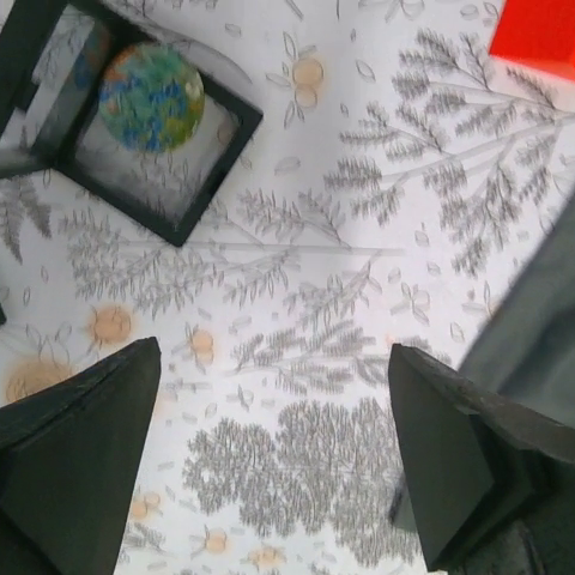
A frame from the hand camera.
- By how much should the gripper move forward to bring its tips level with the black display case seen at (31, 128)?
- Approx. 0.102 metres.
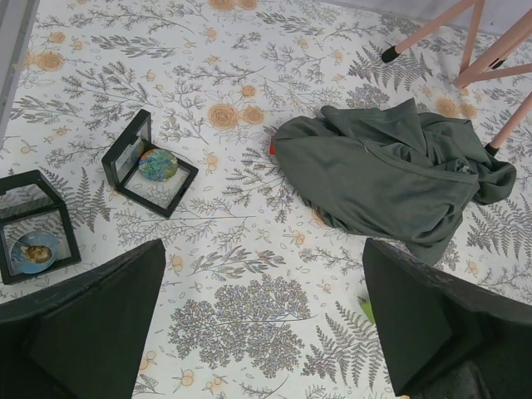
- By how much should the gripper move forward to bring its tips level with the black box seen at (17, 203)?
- Approx. 0.142 metres.
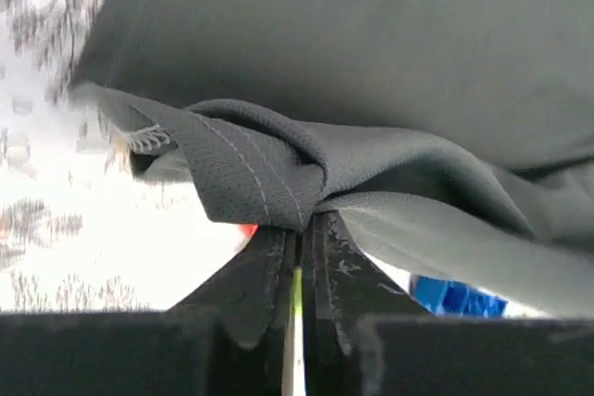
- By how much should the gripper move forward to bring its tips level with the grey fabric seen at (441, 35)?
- Approx. 0.135 metres.
